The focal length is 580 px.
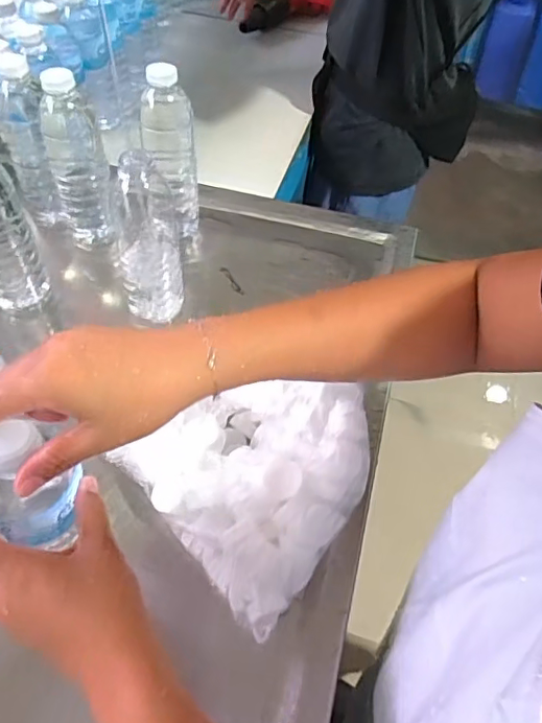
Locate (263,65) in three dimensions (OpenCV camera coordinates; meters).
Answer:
(-0.013, -0.557, 1.042)

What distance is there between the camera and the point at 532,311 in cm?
34.8

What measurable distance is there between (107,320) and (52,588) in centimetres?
39.3

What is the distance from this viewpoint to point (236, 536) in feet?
1.515

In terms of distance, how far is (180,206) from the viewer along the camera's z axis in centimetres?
69.0

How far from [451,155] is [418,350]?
0.715 m

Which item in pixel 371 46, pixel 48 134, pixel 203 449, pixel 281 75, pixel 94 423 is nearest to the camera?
pixel 94 423

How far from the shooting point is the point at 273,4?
1097 millimetres

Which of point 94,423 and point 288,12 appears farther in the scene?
point 288,12

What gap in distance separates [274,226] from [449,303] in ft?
1.315

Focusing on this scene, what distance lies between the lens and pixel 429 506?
1.381 m

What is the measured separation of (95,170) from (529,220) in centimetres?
194.5

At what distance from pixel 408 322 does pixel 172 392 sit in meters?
0.162

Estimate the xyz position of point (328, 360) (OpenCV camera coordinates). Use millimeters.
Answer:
(38, -2, 380)

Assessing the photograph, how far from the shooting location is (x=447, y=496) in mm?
1378

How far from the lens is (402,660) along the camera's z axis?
40.0cm

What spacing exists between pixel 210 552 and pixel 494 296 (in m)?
0.294

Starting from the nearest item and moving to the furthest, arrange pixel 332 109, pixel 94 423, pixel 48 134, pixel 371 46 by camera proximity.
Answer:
1. pixel 94 423
2. pixel 48 134
3. pixel 371 46
4. pixel 332 109

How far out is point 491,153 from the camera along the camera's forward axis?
2312 mm

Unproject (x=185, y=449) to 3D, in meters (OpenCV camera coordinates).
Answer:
(-0.075, 0.075, 0.535)

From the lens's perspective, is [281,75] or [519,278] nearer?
[519,278]

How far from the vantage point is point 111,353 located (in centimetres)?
34.1
